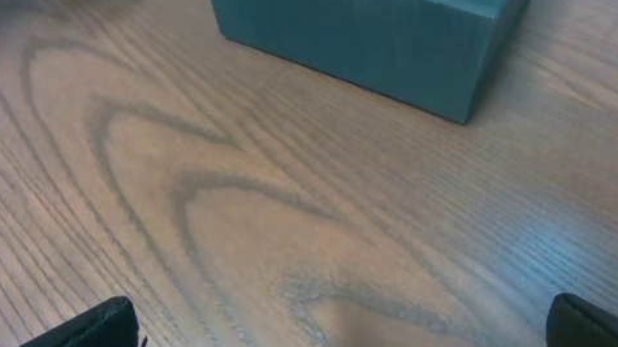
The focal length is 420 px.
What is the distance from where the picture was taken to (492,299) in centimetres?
20.2

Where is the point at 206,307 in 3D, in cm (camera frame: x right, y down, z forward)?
(-5.0, 6.6, 21.2)

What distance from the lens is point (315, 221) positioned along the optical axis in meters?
0.236

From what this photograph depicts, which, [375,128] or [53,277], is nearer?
[53,277]

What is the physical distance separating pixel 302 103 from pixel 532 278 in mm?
178

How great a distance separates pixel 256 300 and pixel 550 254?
0.508ft

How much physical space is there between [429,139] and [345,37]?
3.31 inches

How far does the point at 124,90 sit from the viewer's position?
1.022 ft

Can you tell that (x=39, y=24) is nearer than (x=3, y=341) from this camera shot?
No

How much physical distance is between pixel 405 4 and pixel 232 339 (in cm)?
19.2

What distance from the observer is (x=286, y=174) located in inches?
10.09

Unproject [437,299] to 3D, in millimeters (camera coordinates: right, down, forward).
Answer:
(64, 63, 205)

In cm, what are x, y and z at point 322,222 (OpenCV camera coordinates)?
(0.8, 2.7, 23.5)

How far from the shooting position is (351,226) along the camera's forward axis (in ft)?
0.762

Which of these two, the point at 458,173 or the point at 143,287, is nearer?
the point at 143,287

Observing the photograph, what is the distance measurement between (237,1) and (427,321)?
0.787 ft

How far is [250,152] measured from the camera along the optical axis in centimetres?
26.9

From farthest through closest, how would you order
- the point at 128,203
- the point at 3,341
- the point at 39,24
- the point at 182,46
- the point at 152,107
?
the point at 39,24
the point at 182,46
the point at 152,107
the point at 128,203
the point at 3,341

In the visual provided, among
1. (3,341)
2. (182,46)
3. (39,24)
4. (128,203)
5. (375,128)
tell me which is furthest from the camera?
(39,24)

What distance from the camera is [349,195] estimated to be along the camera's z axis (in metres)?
0.245

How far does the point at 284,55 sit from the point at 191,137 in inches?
3.59

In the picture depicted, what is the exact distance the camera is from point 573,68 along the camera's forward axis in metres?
0.297

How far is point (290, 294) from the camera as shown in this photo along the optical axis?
0.697 ft
